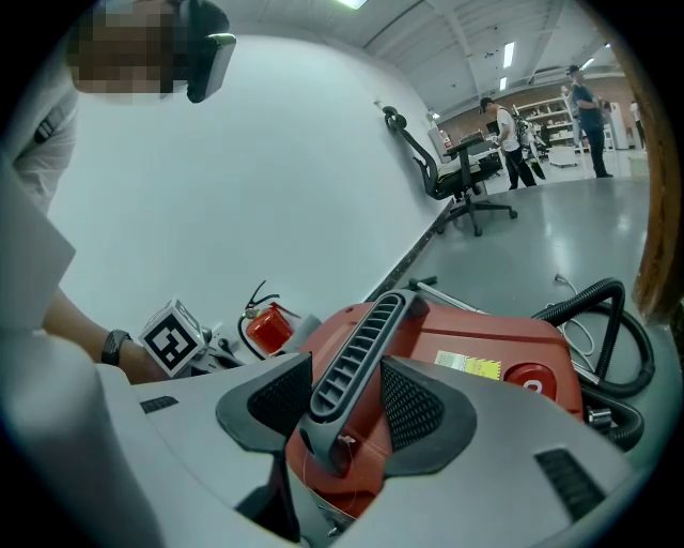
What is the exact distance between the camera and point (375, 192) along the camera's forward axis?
3.058 ft

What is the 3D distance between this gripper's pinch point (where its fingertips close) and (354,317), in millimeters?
89

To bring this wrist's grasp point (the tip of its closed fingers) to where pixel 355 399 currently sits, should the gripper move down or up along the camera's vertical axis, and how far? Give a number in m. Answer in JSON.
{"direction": "down", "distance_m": 0.027}

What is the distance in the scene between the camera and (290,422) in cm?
7.5

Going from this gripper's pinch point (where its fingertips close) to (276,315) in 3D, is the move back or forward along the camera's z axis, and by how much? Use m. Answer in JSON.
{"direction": "forward", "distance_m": 0.380}

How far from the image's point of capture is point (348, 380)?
0.10 m

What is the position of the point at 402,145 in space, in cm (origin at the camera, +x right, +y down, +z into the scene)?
(52.3, -116.3, 116.5)

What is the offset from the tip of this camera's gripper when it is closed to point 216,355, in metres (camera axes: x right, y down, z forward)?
(-0.202, 0.079, 0.101)

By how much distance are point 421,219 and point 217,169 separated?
1.40 m

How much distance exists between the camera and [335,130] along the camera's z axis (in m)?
0.76

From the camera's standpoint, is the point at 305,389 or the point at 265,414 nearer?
the point at 265,414

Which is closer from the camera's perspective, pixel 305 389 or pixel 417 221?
pixel 305 389

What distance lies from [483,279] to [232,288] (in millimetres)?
1083

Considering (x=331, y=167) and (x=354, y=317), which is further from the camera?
(x=331, y=167)

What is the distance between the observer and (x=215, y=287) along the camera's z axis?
47.3 centimetres

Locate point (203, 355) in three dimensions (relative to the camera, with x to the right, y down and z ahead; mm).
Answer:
(-200, 115, 172)

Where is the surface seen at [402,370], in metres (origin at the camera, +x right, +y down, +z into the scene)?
(0.033, 0.054, 0.080)

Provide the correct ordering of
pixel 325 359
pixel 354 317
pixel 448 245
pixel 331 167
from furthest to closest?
pixel 448 245
pixel 331 167
pixel 354 317
pixel 325 359

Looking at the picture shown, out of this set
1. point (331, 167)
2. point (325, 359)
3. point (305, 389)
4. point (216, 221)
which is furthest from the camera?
point (331, 167)

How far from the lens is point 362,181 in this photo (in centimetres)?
87.1

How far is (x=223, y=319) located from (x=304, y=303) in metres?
0.32

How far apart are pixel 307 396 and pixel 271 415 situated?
0.111ft

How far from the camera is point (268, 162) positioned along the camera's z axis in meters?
0.57

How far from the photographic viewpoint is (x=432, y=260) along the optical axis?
3.358ft

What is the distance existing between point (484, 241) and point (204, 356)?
4.555 feet

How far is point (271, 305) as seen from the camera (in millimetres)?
512

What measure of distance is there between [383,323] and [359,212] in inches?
32.61
